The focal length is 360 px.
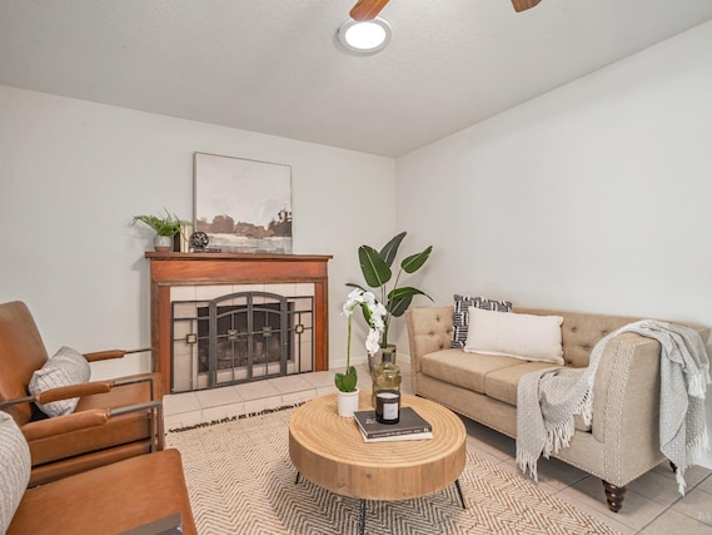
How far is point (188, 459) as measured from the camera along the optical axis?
7.11 ft

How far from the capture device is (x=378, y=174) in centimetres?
461

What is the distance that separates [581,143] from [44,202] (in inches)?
168

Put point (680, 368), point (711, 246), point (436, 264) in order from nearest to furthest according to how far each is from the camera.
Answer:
point (680, 368) → point (711, 246) → point (436, 264)

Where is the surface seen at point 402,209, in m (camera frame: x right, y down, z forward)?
(0.58, -0.73, 4.61)

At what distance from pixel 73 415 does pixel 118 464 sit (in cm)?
27

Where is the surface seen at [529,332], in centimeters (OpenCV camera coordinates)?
(127, 48, 271)

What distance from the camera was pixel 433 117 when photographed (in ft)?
11.4

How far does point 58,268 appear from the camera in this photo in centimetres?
288

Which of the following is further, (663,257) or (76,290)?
(76,290)

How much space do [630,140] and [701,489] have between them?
2115mm

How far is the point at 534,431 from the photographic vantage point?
2.04m

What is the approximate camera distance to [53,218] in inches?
113

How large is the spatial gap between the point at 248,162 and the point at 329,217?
1.09 metres

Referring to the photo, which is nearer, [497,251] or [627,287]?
[627,287]

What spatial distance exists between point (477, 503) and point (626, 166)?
2.37 meters

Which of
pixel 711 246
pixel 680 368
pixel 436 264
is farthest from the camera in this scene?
pixel 436 264

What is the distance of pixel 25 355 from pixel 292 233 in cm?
256

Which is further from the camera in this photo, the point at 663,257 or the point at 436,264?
the point at 436,264

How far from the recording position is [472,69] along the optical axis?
266 centimetres

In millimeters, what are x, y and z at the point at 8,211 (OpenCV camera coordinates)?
(-2711, -438, 2710)

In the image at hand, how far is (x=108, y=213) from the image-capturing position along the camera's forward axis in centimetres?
308

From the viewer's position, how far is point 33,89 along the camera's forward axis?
109 inches
